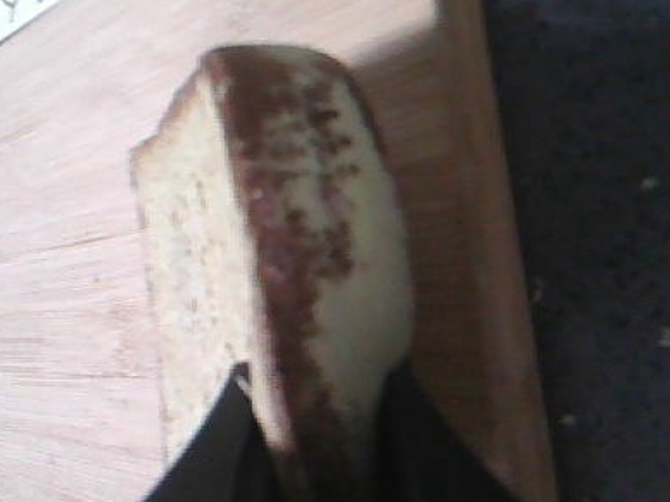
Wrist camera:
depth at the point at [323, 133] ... 4 inches
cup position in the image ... no cup in view
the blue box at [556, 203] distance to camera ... not visible
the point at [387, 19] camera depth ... 7 inches
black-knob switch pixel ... no black-knob switch in view
